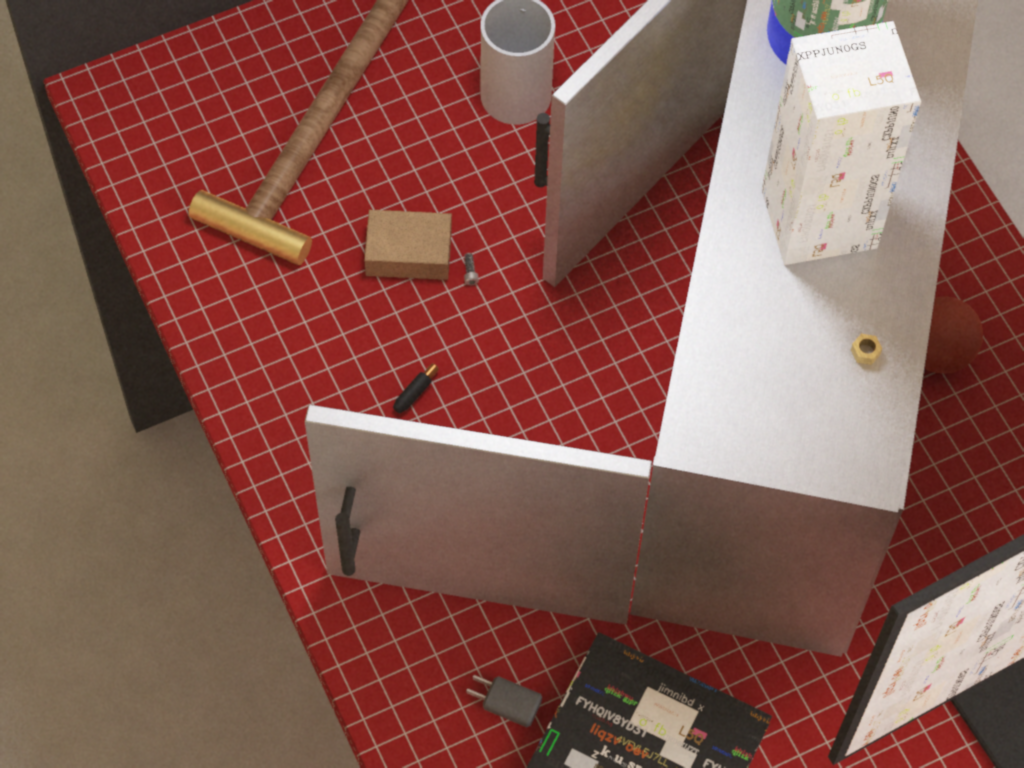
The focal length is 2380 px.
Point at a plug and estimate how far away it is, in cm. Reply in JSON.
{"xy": [415, 389], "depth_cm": 204.6}
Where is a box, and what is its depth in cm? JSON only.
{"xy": [408, 244], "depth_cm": 209.3}
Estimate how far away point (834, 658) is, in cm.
195.4
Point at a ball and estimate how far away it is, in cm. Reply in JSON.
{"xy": [952, 336], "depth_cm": 202.0}
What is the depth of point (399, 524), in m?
1.858
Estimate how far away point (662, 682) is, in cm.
192.2
